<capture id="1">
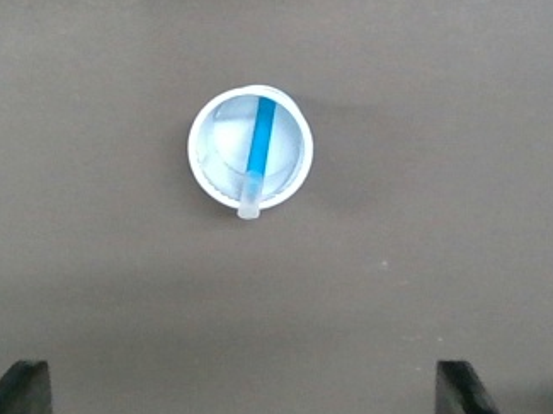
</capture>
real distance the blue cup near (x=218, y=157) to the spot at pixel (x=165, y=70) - 9.1 cm
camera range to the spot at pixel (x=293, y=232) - 59.5 cm
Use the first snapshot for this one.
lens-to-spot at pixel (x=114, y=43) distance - 56.8 cm
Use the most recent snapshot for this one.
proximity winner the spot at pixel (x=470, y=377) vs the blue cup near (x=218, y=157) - the spot at pixel (x=470, y=377)
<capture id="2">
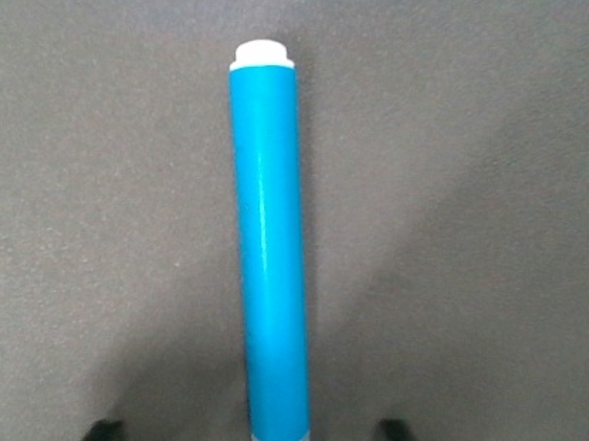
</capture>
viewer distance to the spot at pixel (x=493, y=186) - 14.3 cm
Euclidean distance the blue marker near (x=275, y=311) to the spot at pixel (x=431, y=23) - 8.0 cm
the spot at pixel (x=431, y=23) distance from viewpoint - 13.8 cm
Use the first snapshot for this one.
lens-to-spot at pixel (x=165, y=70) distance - 57.1 cm
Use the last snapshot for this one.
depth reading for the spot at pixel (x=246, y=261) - 13.3 cm
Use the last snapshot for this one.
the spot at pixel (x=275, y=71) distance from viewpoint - 12.5 cm
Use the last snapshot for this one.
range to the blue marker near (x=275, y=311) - 13.2 cm
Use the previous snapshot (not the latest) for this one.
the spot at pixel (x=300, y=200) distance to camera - 58.8 cm
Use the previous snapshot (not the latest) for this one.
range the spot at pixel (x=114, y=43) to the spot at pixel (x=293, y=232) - 23.0 cm
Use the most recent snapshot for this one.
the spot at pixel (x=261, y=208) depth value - 12.8 cm
